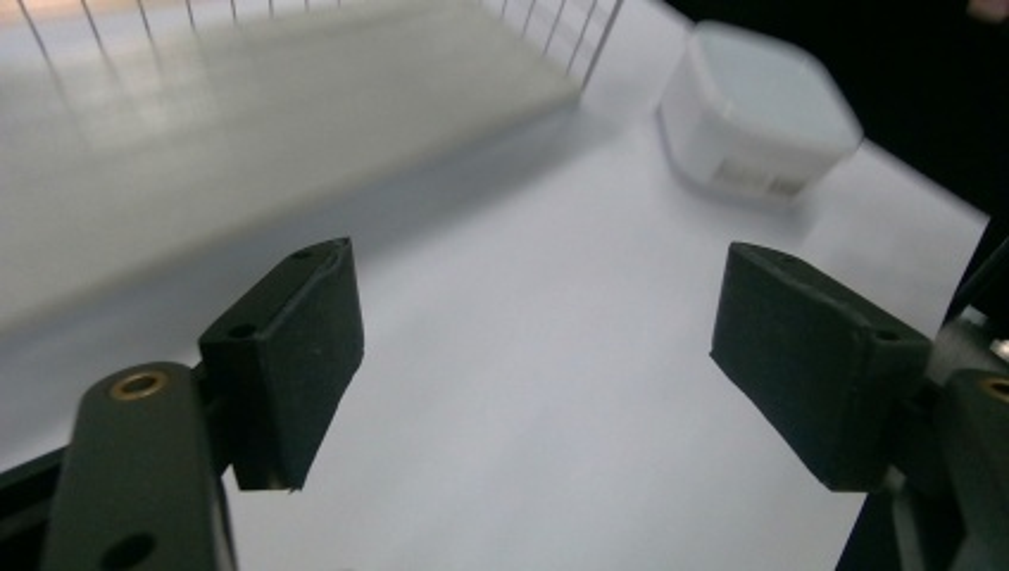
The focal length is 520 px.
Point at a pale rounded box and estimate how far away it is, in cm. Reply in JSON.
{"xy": [762, 113], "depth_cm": 32.3}
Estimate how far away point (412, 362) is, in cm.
23.6
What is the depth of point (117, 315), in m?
0.214
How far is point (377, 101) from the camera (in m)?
0.317
